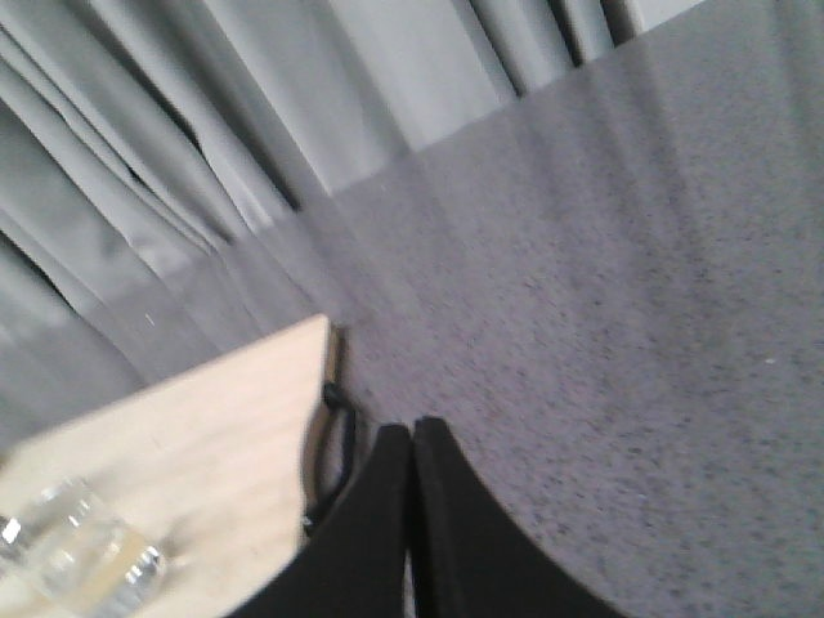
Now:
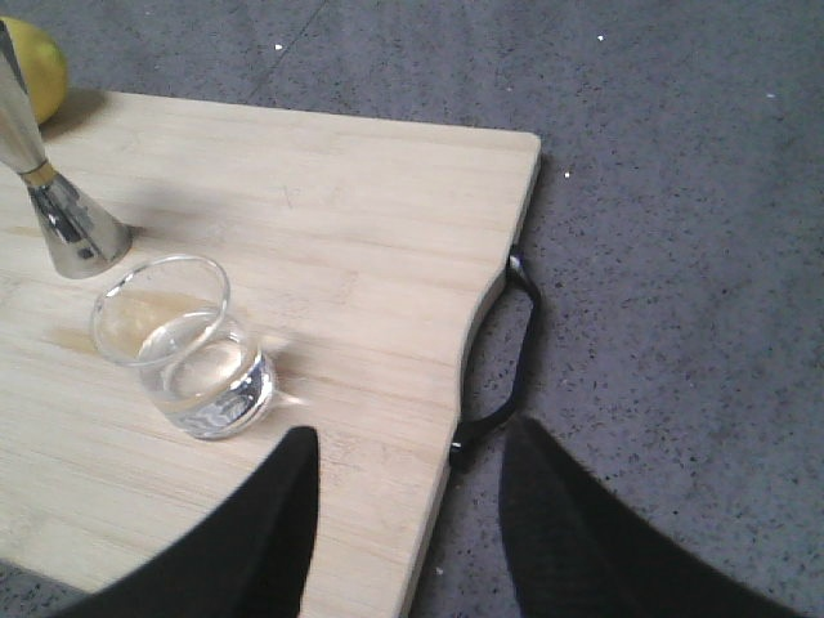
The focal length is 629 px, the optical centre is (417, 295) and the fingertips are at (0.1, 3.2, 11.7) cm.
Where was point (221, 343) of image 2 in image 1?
[107, 549]
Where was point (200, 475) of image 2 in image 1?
out of view
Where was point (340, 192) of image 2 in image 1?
[195, 418]
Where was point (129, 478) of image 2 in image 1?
out of view
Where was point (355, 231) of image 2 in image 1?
[210, 434]
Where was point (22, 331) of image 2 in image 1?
out of view
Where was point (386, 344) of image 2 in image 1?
[244, 488]
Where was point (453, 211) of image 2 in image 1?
[278, 385]
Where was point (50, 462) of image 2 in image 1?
out of view
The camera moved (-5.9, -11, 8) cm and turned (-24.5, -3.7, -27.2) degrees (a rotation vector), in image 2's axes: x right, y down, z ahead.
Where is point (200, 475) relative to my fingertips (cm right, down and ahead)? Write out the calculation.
Match in image 1: out of view, so can't triangulate
Depth ≈ 23.5 cm
Right of the camera = (x - centre x) · depth / focal length = (200 - 417) · 23.5 / 629 = -8.1 cm
Down from the camera = (y - centre y) · depth / focal length = (475 - 295) · 23.5 / 629 = 6.7 cm
From the fingertips = (right, down, depth) - fingertips = (-8.1, 6.7, 23.5) - (0.1, 3.2, 11.7) = (-8.2, 3.5, 11.8) cm
If I closed now, would that point be between the fingertips? no
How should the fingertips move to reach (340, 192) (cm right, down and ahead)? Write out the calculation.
Match in image 1: (195, 418)
Lens distortion: small
Without the rotation = (195, 418) rotated by (24.5, 3.7, 27.2) degrees = (263, 45)
Disparity in y = 45 - 192 = -147 px
Pixels from centre = 45 - 295 = -250 px
Depth = (focal length · move down - pixels from centre · move ahead) / disparity = (629 · (-11) - (-250) · 8) / (-147) = (-6919 - (-2000)) / (-147) = -4919 / (-147) = 33.5 cm
Right of the camera = (x - centre x) · depth / focal length = (340 - 417) · 33.5 / 629 = -4.1 cm
Down from the camera = (y - centre y) · depth / focal length = (192 - 295) · 33.5 / 629 = -5.5 cm
From the fingertips = (right, down, depth) - fingertips = (-4.1, -5.5, 33.5) - (0.1, 3.2, 11.7) = (-4.2, -8.7, 21.8) cm
If I closed now, would that point be between the fingertips? no
